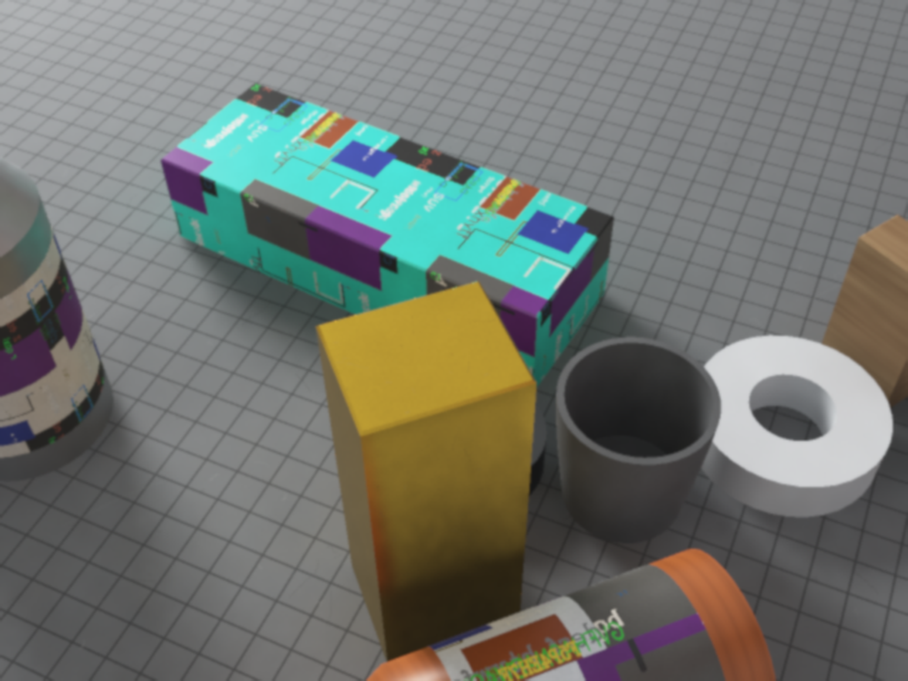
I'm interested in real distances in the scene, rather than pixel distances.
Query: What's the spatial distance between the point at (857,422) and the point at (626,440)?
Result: 84 mm.
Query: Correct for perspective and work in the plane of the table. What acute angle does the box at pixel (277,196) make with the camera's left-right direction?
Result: 31 deg.
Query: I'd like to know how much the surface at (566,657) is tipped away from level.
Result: 1 deg.
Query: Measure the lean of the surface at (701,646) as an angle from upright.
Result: 69 deg.
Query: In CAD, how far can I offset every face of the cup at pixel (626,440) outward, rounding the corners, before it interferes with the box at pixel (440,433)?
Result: 28 mm.
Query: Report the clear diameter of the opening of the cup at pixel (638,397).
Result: 49 mm.
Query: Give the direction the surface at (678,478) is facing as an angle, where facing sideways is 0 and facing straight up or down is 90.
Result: 5 deg.
